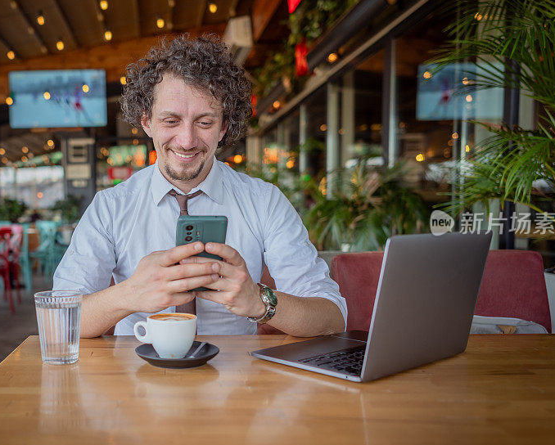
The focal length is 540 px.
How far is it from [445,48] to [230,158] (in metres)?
11.3

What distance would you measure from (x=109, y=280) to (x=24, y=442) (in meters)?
0.95

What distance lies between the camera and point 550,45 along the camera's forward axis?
2.31 metres

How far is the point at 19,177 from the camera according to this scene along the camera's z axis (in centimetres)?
1145

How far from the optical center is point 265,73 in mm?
9964

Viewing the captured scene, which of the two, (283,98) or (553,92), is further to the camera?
(283,98)

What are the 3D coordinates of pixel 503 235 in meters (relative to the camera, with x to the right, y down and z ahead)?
(1.35, 0.08, 3.18)

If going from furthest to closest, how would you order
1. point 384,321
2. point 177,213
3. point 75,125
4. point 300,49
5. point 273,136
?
point 273,136
point 75,125
point 300,49
point 177,213
point 384,321

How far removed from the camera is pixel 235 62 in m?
1.92

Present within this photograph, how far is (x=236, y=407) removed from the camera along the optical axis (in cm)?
81

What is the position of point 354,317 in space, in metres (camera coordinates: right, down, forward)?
(0.28, 0.35, 1.94)

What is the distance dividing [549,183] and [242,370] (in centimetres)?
183

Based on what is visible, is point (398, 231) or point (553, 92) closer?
point (553, 92)

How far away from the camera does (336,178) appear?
433 cm

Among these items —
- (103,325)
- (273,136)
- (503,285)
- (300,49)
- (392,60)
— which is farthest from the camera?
(273,136)

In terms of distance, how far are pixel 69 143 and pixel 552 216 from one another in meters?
11.1

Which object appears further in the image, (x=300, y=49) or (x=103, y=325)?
(x=300, y=49)

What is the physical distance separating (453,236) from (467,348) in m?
0.36

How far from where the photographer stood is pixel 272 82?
31.4ft

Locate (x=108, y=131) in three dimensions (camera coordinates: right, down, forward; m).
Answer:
(-3.78, -2.04, 12.03)

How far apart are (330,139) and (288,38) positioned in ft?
5.78

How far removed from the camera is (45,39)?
10439mm

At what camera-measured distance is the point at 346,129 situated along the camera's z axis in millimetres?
6564
